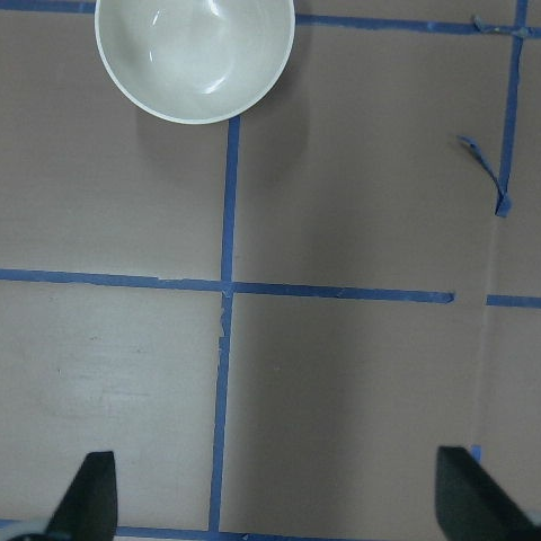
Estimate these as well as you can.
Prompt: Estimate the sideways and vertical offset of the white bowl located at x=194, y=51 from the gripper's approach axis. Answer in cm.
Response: left 4.7, then up 21.5

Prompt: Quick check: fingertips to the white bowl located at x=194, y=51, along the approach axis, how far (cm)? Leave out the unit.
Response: 31.8

